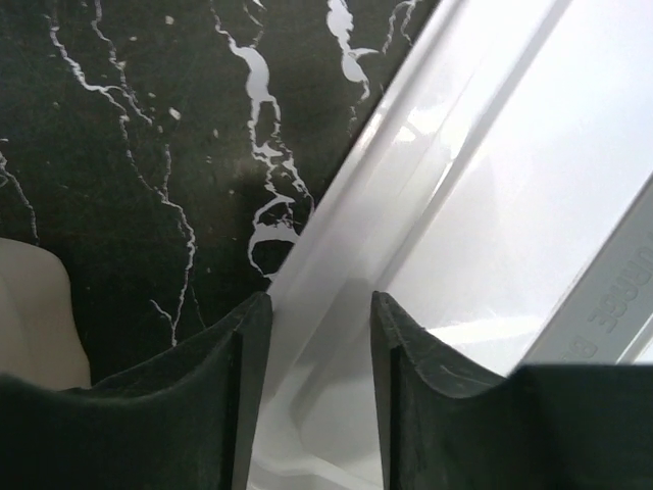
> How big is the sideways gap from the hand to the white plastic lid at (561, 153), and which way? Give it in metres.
About 0.084 m right, I think.
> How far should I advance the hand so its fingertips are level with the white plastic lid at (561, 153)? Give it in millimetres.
About 38 mm along the axis.
